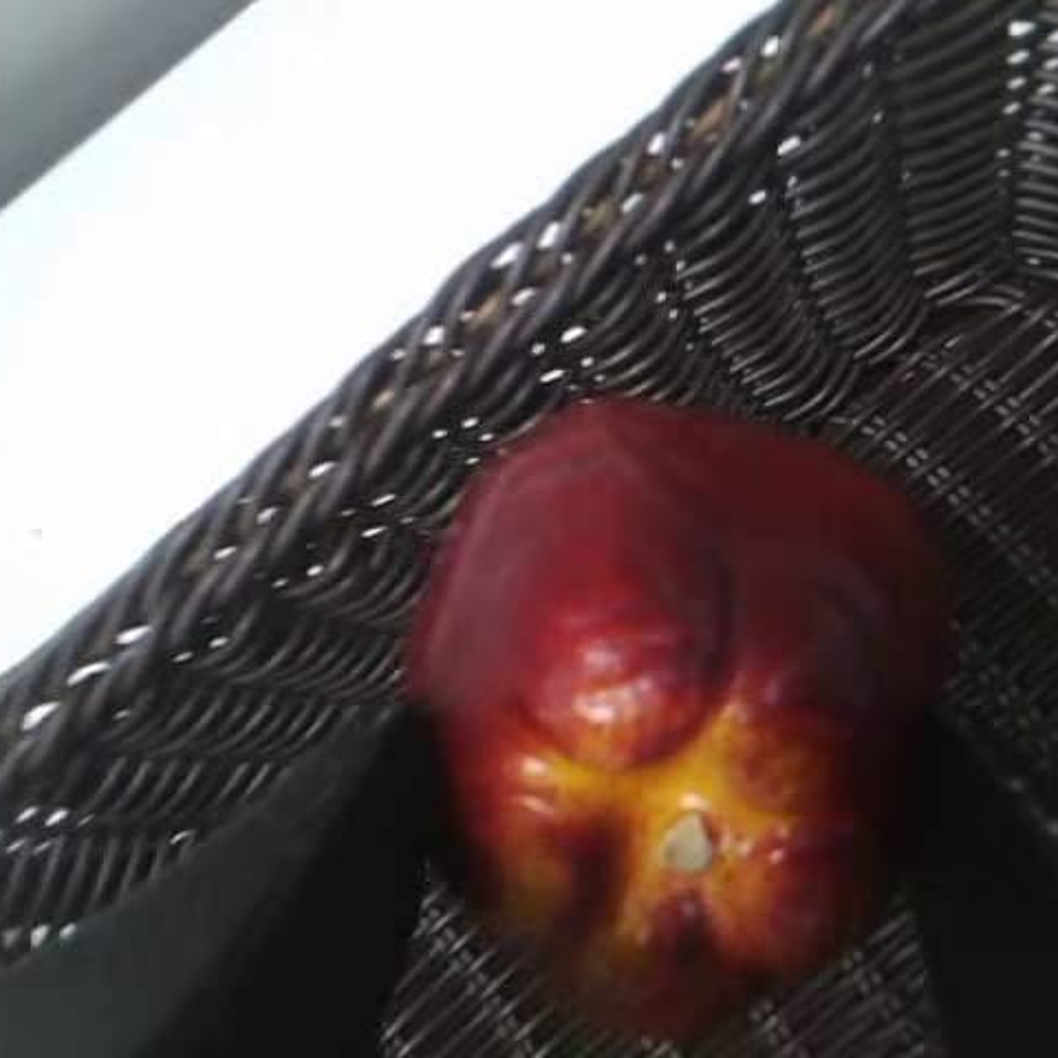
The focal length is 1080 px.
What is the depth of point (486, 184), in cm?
25.8
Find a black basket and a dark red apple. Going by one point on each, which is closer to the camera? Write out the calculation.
Black basket: pixel (380, 422), depth ~ 15.6 cm
Dark red apple: pixel (675, 706), depth ~ 10.7 cm
Comparison: 10.7 < 15.6
Closer: dark red apple
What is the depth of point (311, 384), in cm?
26.1
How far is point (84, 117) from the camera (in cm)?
32.1
